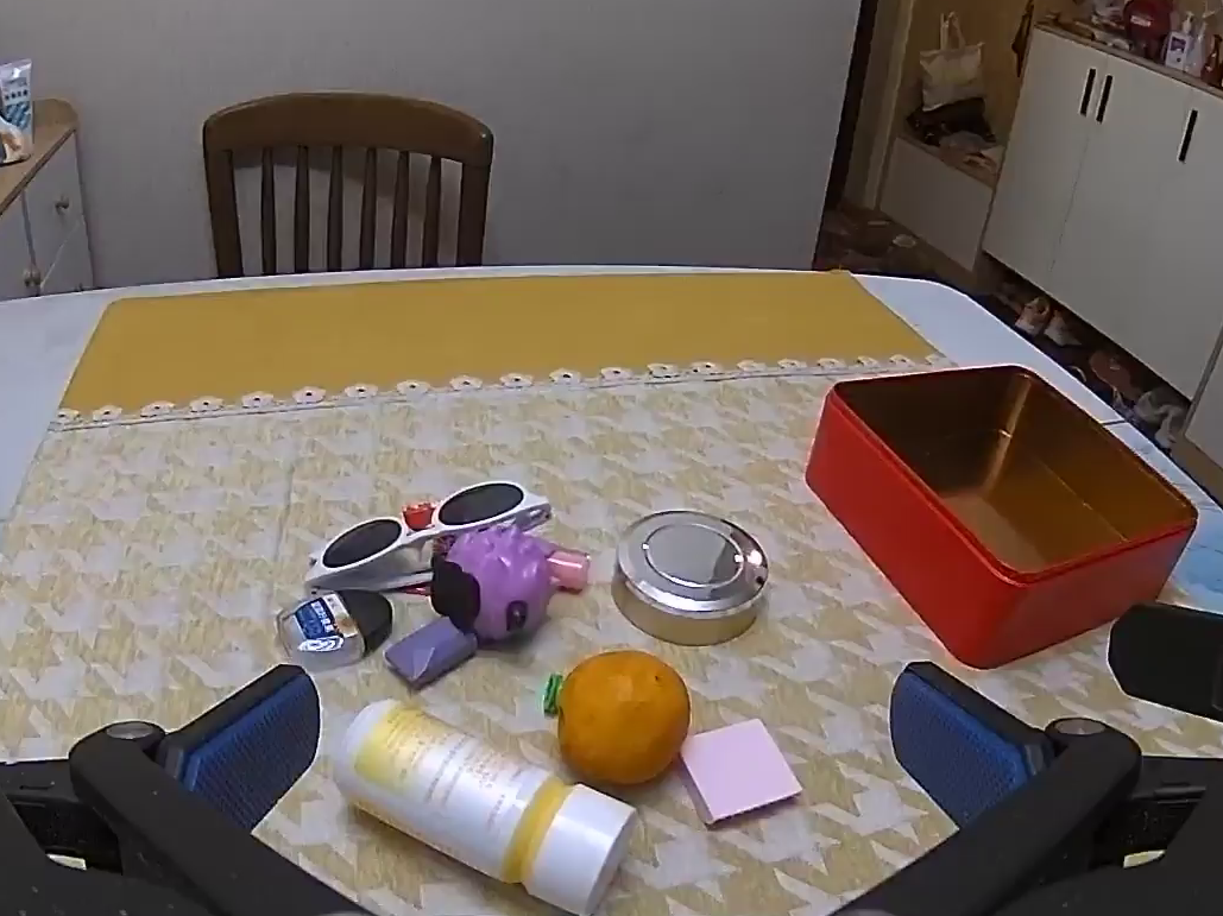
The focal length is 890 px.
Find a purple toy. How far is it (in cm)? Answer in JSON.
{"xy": [493, 582], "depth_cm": 37.8}
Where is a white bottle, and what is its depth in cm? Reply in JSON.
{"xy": [499, 813], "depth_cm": 27.9}
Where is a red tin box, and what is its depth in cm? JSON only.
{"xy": [988, 497], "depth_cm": 54.9}
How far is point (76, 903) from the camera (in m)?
0.056
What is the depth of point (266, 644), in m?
0.380
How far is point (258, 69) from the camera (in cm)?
113.0
